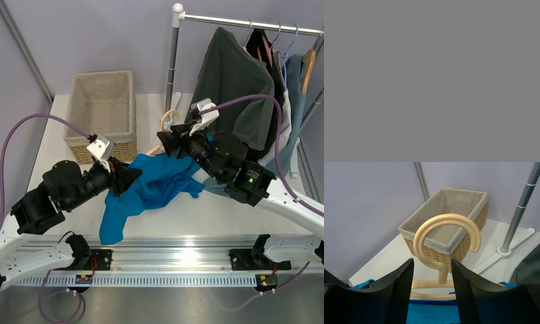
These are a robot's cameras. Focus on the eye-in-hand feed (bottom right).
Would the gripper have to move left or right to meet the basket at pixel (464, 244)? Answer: right
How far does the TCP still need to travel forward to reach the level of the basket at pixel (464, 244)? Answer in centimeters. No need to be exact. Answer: 27
